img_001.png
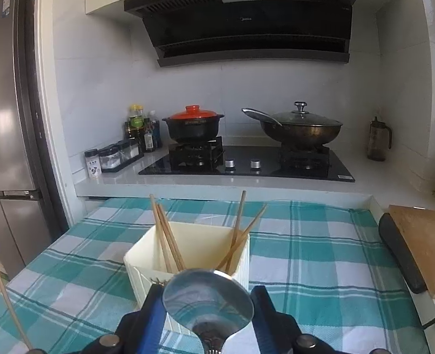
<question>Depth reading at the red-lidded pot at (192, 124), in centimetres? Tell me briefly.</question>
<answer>It's 97.5 cm away.</answer>
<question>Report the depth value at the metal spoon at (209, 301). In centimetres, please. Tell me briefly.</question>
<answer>It's 9.8 cm away.</answer>
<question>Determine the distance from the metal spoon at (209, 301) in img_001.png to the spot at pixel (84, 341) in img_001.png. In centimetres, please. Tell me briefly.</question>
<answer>The distance is about 35.9 cm.</answer>
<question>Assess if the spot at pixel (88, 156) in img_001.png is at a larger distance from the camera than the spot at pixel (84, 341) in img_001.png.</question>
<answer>Yes.</answer>
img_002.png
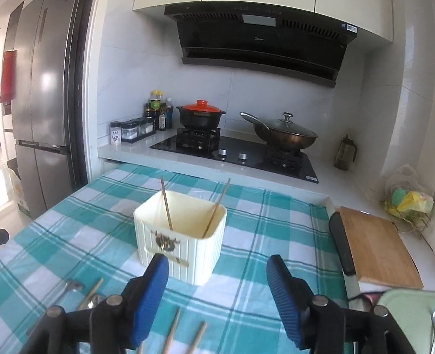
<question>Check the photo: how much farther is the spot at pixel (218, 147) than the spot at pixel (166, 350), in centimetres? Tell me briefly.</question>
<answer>Estimated 81.3 cm.</answer>
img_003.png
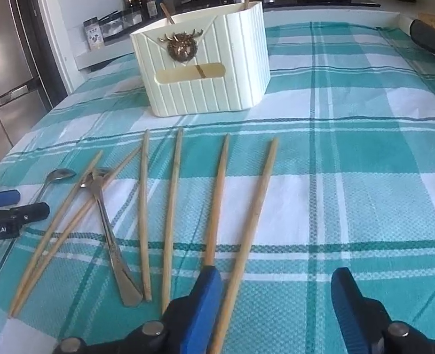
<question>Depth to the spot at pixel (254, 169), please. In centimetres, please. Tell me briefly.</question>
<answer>I'd say 26.1 cm.</answer>
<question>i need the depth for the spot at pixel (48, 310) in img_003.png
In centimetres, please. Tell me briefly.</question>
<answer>It's roughly 18.7 cm from the lens.</answer>
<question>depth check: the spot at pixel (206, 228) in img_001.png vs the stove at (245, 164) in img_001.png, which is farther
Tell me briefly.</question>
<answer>Farther: the stove at (245, 164) in img_001.png</answer>
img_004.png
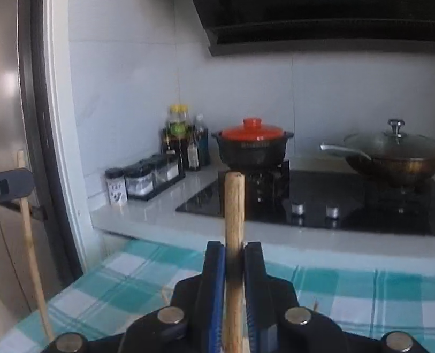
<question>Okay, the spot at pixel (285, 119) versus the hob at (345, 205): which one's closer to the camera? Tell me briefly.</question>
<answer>Pretty sure it's the hob at (345, 205).</answer>
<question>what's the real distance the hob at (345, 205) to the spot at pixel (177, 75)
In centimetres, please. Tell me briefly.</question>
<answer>About 85.3 cm, straight-line.</answer>
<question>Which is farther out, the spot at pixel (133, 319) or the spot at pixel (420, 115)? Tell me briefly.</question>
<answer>The spot at pixel (420, 115), I'd say.</answer>
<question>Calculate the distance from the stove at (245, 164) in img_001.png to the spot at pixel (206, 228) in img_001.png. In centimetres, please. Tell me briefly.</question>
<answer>The distance is about 55.1 cm.</answer>
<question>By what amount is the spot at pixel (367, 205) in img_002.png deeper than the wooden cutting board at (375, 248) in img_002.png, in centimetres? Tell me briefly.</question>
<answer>27.2 cm more distance.</answer>
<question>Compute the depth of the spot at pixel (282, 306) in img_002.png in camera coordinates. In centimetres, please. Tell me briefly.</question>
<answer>Depth: 8.0 cm.</answer>
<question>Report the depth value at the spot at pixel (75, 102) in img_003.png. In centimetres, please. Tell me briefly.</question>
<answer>Looks like 61.1 cm.</answer>
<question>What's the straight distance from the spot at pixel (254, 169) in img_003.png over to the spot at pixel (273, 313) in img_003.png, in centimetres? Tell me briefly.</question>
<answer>Straight line: 13.8 cm.</answer>
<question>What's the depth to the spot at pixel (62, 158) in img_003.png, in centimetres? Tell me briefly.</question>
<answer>It's 38.8 cm away.</answer>
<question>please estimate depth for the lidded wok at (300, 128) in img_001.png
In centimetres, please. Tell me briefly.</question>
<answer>Roughly 82.5 cm.</answer>
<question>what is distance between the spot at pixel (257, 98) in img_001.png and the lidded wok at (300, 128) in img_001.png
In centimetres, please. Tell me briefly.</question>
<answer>approx 44.5 cm</answer>
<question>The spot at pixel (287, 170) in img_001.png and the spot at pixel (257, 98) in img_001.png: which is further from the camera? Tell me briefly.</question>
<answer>The spot at pixel (257, 98) in img_001.png is further away.</answer>
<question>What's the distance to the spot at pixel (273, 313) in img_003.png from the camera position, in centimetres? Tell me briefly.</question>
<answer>Somewhere near 15.3 cm.</answer>
